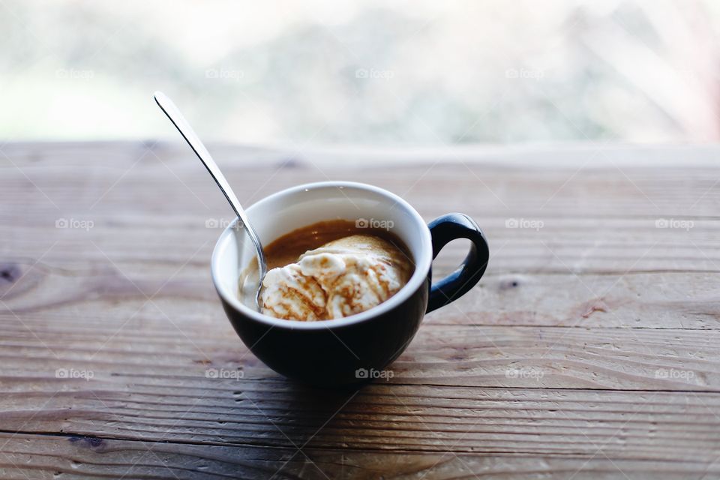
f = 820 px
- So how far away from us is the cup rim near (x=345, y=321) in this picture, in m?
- 0.317 m
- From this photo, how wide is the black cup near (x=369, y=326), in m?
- 0.085 m
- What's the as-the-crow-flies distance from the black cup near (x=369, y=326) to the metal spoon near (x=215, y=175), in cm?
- 11.3 cm
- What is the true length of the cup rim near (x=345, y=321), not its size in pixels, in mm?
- 89 mm
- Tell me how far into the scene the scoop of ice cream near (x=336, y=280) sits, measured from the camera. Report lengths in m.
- 0.347 m
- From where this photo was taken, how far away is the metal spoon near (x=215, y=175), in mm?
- 381 mm
